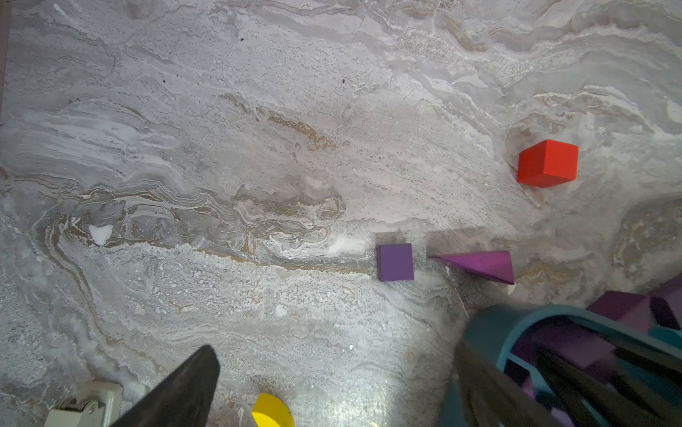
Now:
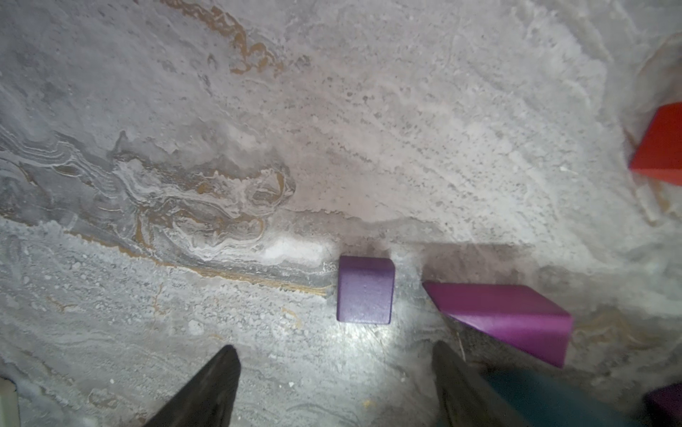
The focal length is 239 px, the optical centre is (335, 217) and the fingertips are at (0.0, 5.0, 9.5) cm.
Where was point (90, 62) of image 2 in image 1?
[228, 150]
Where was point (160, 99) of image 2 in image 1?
[267, 165]
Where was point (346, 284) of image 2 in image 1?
[384, 259]
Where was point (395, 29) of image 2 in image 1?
[390, 127]
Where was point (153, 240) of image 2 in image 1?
[255, 248]
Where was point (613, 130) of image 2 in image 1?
[503, 164]
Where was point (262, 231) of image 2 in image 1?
[327, 235]
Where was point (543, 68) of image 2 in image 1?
[462, 139]
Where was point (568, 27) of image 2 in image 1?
[469, 122]
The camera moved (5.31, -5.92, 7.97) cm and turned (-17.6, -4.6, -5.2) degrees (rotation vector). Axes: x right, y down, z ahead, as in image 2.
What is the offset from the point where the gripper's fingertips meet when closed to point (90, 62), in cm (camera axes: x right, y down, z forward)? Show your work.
Same point in image 1: (228, 150)
Lens distortion: small
With the camera's turn undone = (228, 150) rotated by (17.6, 4.6, 5.2) degrees = (247, 54)
Parallax in x = 247 − 90 = 157 px
Pixels from centre = 247 − 335 = -88 px
Depth = (focal length × move right − pixels from centre × move ahead) ÷ parallax = (239 × 5.31 − (-88) × 7.97) ÷ 157 = (1269.09 − (-701.36)) ÷ 157 = 1970.45 ÷ 157 = 12.6 cm
Right of the camera ≈ -12.9 cm
Down from the camera ≈ -7.7 cm
From the fingertips = (right, down, depth) − fingertips = (-12.9, -7.7, 12.6) − (0.0, 5.0, 9.5) = (-12.9, -12.7, 3.1) cm
Is that point where the fingertips would close? no
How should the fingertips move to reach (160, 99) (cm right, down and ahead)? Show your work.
Same point in image 1: (267, 165)
Lens distortion: small
With the camera's turn undone = (267, 165) rotated by (17.6, 4.6, 5.2) degrees = (289, 76)
Parallax in x = 289 − 160 = 129 px
Pixels from centre = 289 − 335 = -46 px
Depth = (focal length × move right − pixels from centre × move ahead) ÷ parallax = (239 × 5.31 − (-46) × 7.97) ÷ 129 = (1269.09 − (-366.62)) ÷ 129 = 1635.71 ÷ 129 = 12.7 cm
Right of the camera ≈ -9.3 cm
Down from the camera ≈ -5.9 cm
From the fingertips = (right, down, depth) − fingertips = (-9.3, -5.9, 12.7) − (0.0, 5.0, 9.5) = (-9.3, -10.9, 3.2) cm
Is that point where the fingertips would close? no
